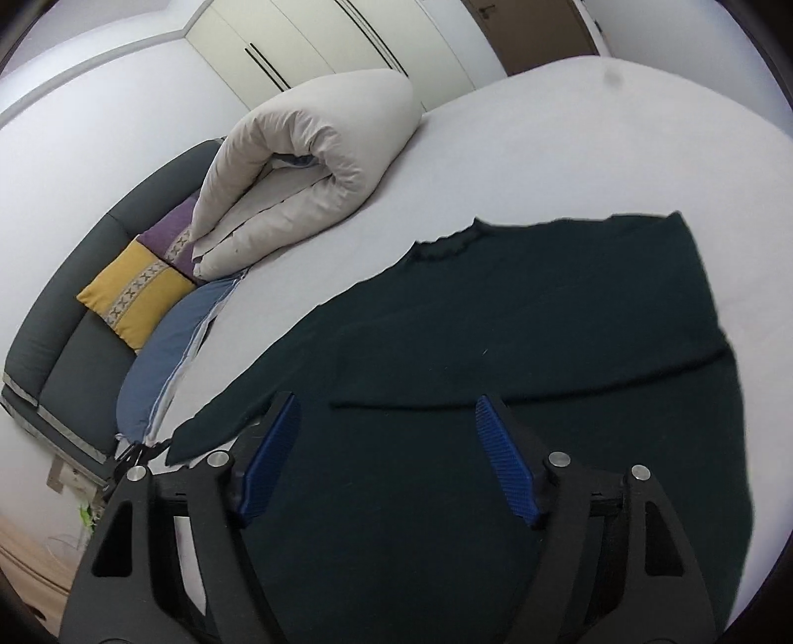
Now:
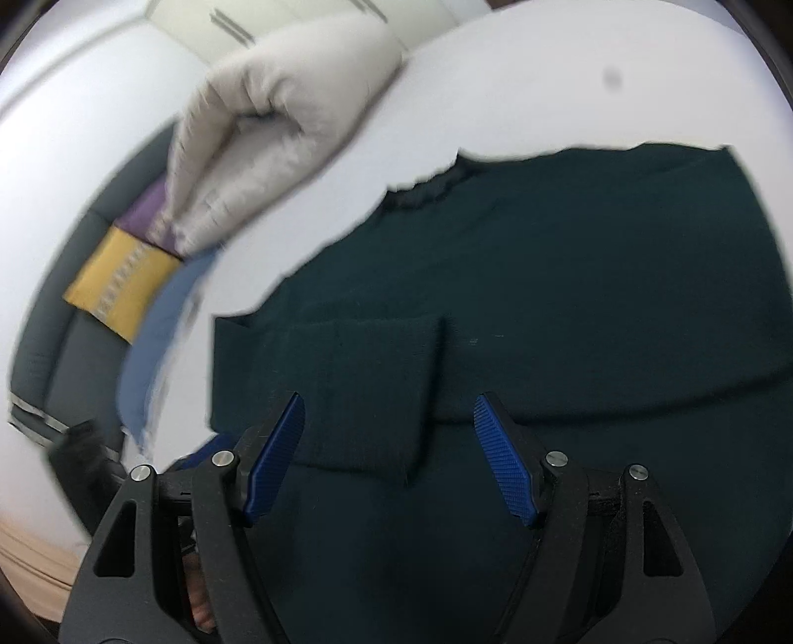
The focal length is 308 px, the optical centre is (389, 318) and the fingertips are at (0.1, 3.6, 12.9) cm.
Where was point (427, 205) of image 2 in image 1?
[448, 258]
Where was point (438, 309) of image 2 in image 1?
[450, 332]
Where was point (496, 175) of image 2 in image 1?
[504, 237]
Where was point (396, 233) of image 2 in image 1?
[420, 277]
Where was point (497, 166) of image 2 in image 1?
[505, 230]
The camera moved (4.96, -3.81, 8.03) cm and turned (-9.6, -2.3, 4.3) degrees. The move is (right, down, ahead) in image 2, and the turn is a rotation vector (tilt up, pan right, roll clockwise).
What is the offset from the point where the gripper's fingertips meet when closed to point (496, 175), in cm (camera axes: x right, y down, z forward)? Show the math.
Match in image 1: (504, 237)
Lens distortion: large, but it mostly cancels out here
Without the rotation = (504, 237) rotated by (9.6, 2.3, -4.3) degrees = (517, 167)
Parallax in x = 517 − 496 = 21 px
Pixels from centre = 517 − 389 = 128 px
Depth = (focal length × move right − pixels from centre × move ahead) / parallax = (308 × 4.96 − 128 × 8.03) / 21 = (1527.68 − 1027.84) / 21 = 499.84 / 21 = 23.8 cm
Right of the camera ≈ 9.5 cm
Down from the camera ≈ -12.6 cm
Offset = (right, down, depth) − fingertips = (9.5, -12.6, 23.8) − (0.1, 3.6, 12.9) = (9.4, -16.2, 10.9) cm
Would the fingertips close on that exact spot? no
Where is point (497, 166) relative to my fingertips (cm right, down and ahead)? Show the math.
Match in image 1: (505, 230)
Lens distortion: large, but it mostly cancels out here
Without the rotation = (505, 230) rotated by (9.6, 2.3, -4.3) degrees = (518, 159)
Parallax in x = 518 − 497 = 21 px
Pixels from centre = 518 − 389 = 129 px
Depth = (focal length × move right − pixels from centre × move ahead) / parallax = (308 × 4.96 − 129 × 8.03) / 21 = (1527.68 − 1035.87) / 21 = 491.81 / 21 = 23.4 cm
Right of the camera ≈ 9.4 cm
Down from the camera ≈ -13.4 cm
Offset = (right, down, depth) − fingertips = (9.4, -13.4, 23.4) − (0.1, 3.6, 12.9) = (9.3, -17.0, 10.5) cm
Would the fingertips close on that exact spot? no
